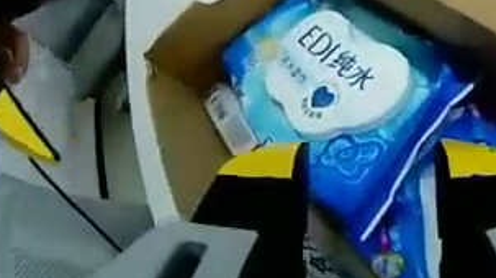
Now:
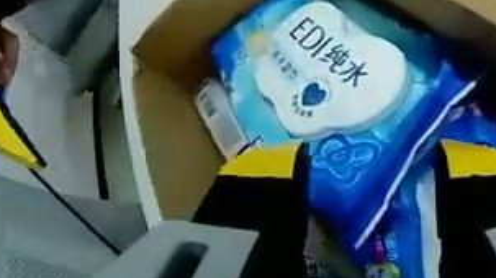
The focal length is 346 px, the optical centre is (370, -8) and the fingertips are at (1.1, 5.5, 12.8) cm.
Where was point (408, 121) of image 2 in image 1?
[410, 121]
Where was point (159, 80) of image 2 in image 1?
[172, 84]
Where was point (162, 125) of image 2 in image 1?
[175, 126]
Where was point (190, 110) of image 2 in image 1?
[201, 113]
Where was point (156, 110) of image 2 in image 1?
[169, 112]
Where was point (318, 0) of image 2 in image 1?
[325, 9]
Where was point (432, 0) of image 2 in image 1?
[433, 8]
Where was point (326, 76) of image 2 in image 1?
[334, 80]
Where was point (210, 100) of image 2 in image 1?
[220, 104]
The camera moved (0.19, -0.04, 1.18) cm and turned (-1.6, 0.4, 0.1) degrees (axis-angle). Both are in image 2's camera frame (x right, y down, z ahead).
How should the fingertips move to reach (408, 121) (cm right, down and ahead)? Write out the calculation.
Same point in image 1: (410, 121)
Lens distortion: small
Without the rotation = (410, 121) rotated by (1.6, -0.4, -0.1) degrees = (407, 110)
Parallax in y = 110 − 121 = -11 px
Pixels from centre = 110 − (-8) = 118 px
Depth = (focal length × move down − pixels from centre × move ahead) ÷ parallax = (346 × (-0.04) − 118 × 1.18) ÷ (-11) = (-13.84 − 139.24) ÷ (-11) = -153.08 ÷ (-11) = 13.9 cm
Right of the camera ≈ 1.6 cm
Down from the camera ≈ 5.5 cm
Offset = (right, down, depth) − fingertips = (1.6, 5.5, 13.9) − (1.1, 5.5, 12.8) = (0.5, 0.0, 1.1) cm
Would the fingertips close on that exact spot? maybe
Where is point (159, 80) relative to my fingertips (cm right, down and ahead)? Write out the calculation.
Same point in image 1: (172, 84)
Lens distortion: too large to triangulate
Depth ≈ 20.9 cm
Right of the camera ≈ -15.1 cm
Down from the camera ≈ 6.3 cm
Offset = (right, down, depth) − fingertips = (-15.1, 6.3, 20.9) − (1.1, 5.5, 12.8) = (-16.2, 0.8, 8.1) cm
Would the fingertips close on that exact spot? no
